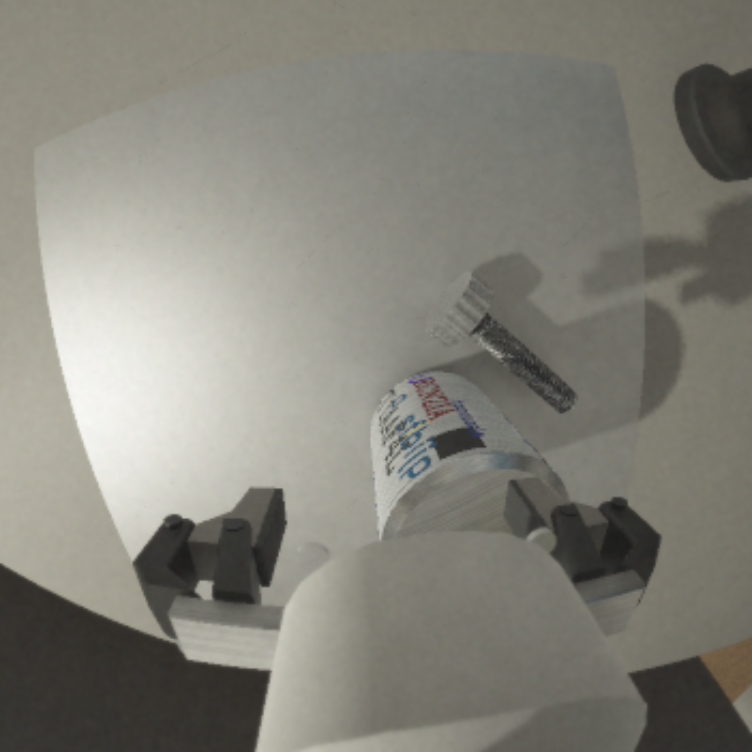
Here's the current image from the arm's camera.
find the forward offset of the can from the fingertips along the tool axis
2.5 cm
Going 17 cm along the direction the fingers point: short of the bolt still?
Nope
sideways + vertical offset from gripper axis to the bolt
Right 5.8 cm and up 3.2 cm
